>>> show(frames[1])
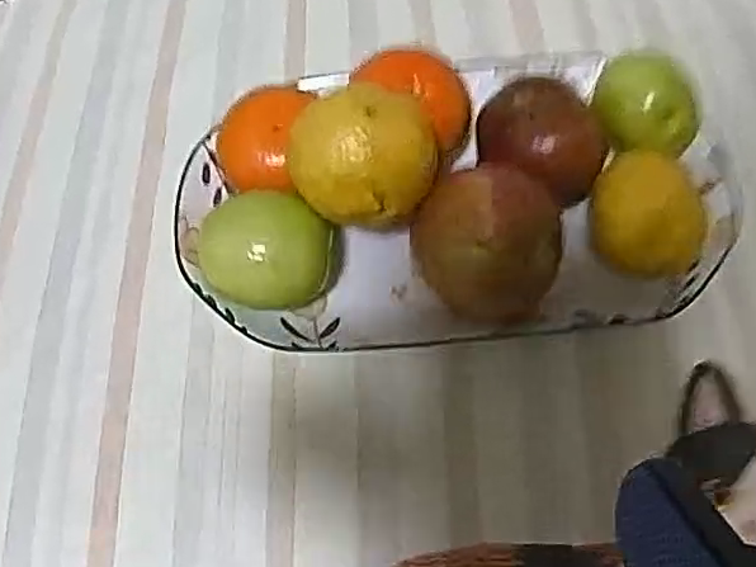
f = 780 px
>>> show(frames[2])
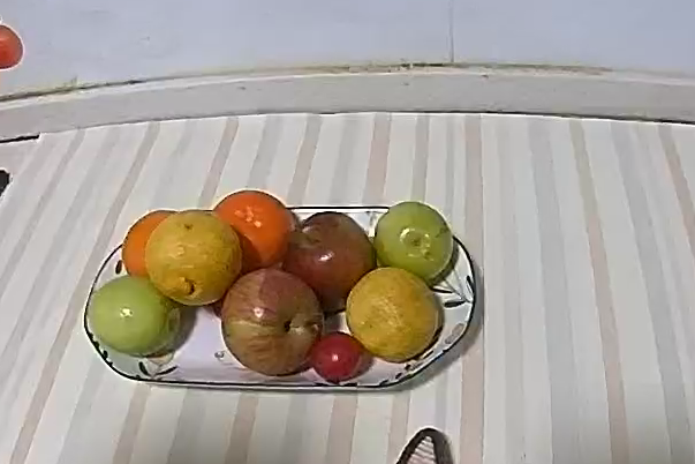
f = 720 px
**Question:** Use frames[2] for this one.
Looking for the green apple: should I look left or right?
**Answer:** left

